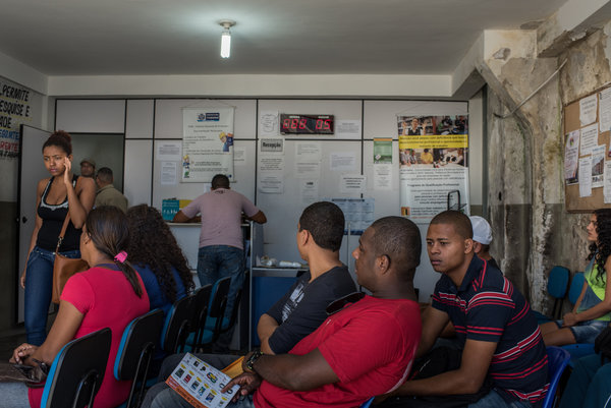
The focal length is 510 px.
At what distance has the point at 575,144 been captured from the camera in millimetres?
3984

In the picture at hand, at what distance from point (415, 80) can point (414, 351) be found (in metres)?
5.02

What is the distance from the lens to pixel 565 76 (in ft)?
14.0

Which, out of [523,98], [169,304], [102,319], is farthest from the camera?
[523,98]

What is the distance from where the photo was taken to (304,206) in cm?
643

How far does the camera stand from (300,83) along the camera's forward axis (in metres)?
6.17

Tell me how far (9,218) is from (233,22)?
10.7 ft

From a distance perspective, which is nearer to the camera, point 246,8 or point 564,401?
point 564,401

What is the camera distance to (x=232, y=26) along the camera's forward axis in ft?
15.1

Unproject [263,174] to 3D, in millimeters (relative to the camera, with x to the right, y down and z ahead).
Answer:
(-534, -373, 6422)

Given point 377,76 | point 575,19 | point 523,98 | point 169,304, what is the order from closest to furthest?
1. point 169,304
2. point 575,19
3. point 523,98
4. point 377,76

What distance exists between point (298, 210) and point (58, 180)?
3537 mm

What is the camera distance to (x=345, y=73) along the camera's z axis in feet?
20.0

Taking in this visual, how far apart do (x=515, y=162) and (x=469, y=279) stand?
3.37 metres

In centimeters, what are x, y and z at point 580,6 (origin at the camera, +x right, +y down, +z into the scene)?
(195, -140, 360)

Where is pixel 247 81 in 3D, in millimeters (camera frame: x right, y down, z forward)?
(-703, -1494, 6215)

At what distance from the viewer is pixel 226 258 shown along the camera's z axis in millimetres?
4578

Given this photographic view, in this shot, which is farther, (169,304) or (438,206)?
(438,206)

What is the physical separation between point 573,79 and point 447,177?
7.73 ft

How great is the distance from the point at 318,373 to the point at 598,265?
244 centimetres

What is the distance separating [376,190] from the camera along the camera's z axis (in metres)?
6.39

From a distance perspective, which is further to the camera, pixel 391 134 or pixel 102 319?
pixel 391 134

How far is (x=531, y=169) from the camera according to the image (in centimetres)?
462
